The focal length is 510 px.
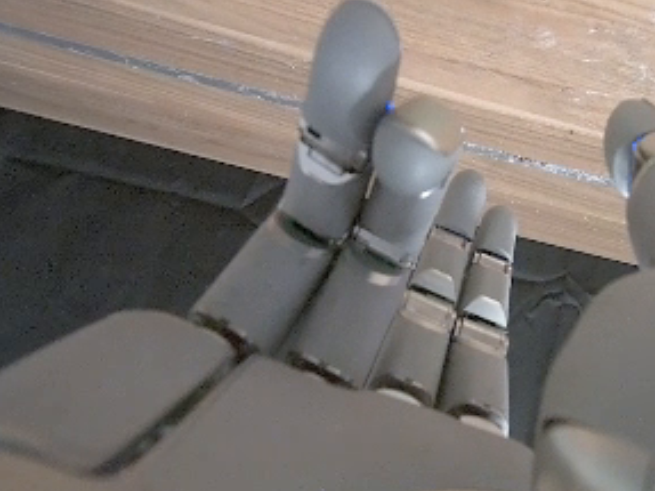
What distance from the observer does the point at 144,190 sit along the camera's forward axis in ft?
2.23

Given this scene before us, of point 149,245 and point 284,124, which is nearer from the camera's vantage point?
point 284,124

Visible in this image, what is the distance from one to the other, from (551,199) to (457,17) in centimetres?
26.0

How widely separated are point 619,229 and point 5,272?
697 mm

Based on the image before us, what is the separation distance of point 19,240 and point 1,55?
0.26 m

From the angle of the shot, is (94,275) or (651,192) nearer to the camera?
(651,192)

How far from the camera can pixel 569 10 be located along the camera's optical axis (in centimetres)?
20.6

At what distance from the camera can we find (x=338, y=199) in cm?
10.7

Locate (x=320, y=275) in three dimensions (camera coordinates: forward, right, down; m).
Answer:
(0.108, -0.001, 0.006)

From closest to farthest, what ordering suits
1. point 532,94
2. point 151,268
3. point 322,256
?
point 322,256 → point 532,94 → point 151,268

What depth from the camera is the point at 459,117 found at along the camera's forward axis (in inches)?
13.39

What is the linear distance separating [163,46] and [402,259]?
32.3 cm

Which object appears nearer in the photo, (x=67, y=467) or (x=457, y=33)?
(x=67, y=467)

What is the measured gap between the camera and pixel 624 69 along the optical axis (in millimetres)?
229

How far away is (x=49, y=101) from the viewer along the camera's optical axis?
0.61m

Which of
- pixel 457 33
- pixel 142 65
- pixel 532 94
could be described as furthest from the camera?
pixel 142 65

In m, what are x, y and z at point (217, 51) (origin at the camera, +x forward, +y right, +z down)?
(0.363, -0.066, -0.116)

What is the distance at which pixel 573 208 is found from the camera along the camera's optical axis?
0.45 metres

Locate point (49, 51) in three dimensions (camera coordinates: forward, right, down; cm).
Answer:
(46.2, -20.6, -13.7)

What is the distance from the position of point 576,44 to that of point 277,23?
16.3 centimetres

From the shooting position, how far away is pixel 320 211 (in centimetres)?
10.9

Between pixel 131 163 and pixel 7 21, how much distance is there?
0.26 metres

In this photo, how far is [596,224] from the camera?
47.1cm
